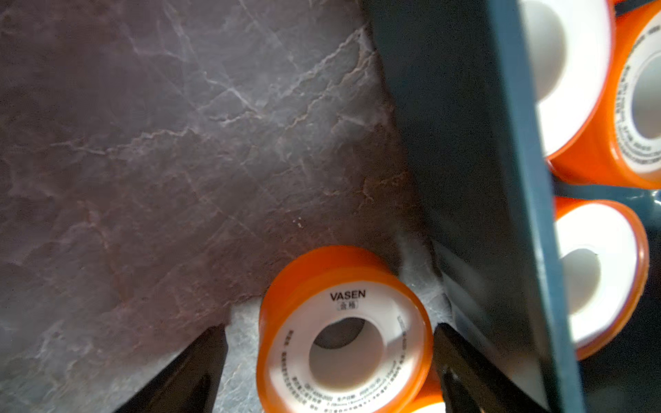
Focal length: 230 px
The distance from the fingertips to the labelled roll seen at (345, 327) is 2.1 centimeters.
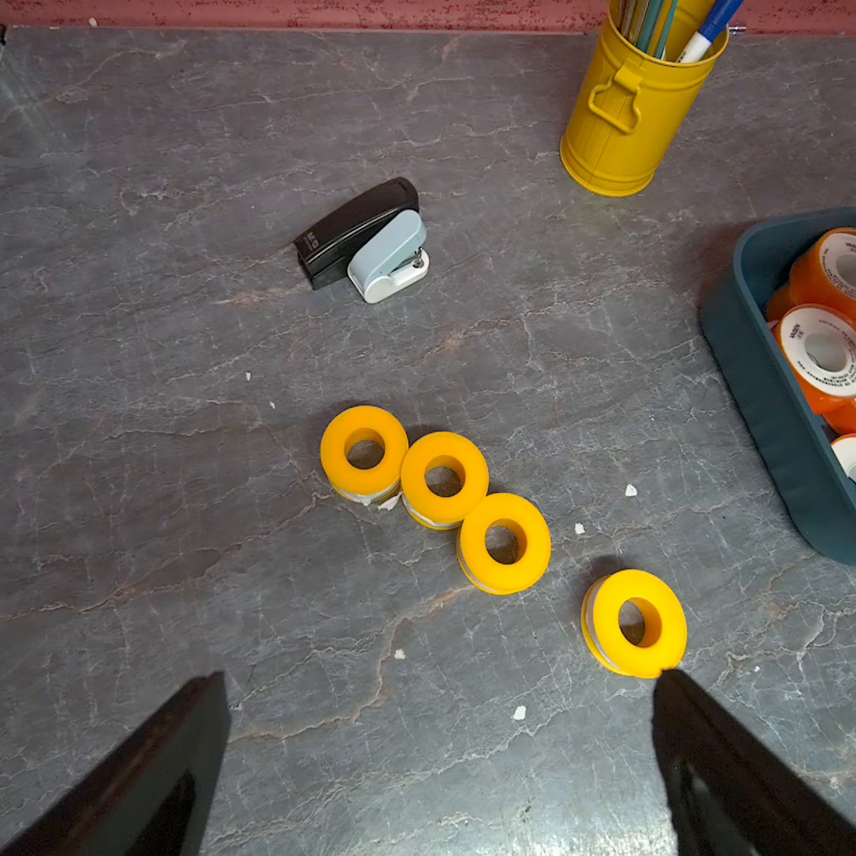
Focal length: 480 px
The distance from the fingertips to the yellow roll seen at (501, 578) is 20.6 centimeters.
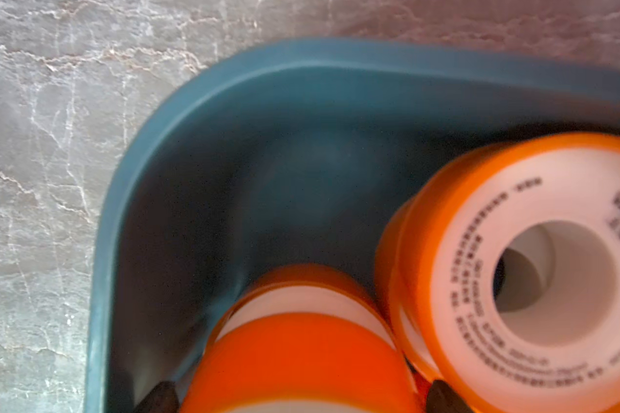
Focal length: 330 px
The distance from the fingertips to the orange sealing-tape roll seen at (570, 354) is 7.3 centimeters.
